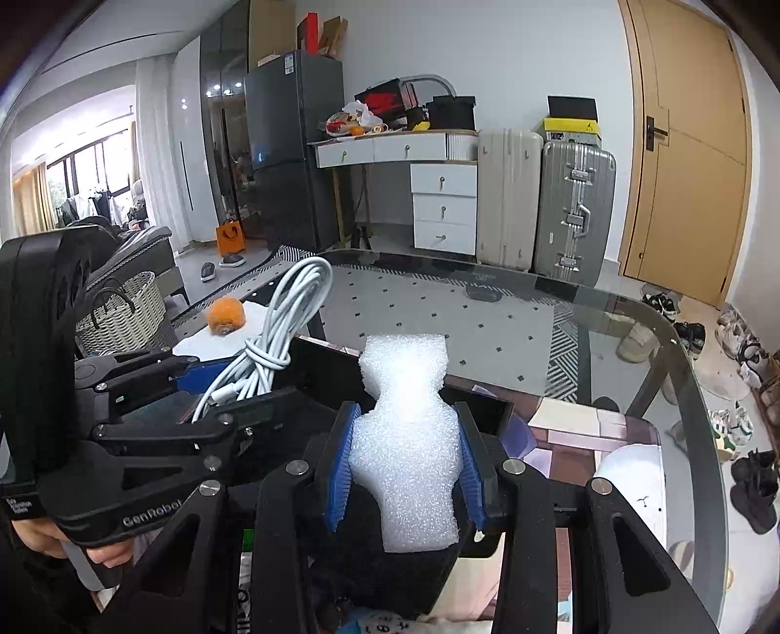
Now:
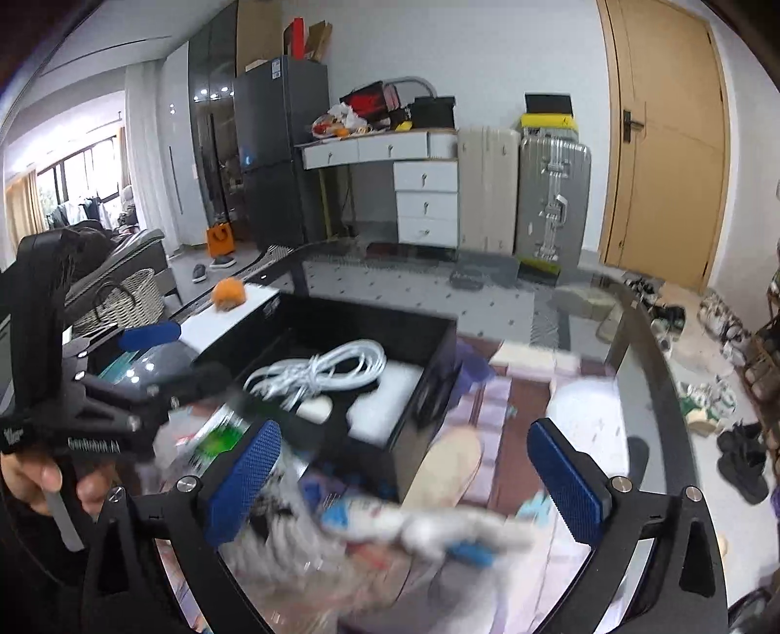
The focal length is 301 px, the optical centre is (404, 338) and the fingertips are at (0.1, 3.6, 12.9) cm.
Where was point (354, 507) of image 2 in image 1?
[371, 628]
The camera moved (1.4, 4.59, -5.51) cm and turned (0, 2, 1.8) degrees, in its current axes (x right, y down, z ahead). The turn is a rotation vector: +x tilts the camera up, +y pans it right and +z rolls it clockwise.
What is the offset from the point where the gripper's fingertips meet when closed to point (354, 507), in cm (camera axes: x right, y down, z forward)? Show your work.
Same point in image 1: (371, 628)
Lens distortion: too large to triangulate
Depth ≈ 14.6 cm
Right of the camera ≈ -2.8 cm
Down from the camera ≈ 9.4 cm
From the fingertips = (right, down, depth) − fingertips = (-2.8, 9.4, 14.6) − (0.1, 3.6, 12.9) = (-2.9, 5.8, 1.7) cm
Between the fingers? no
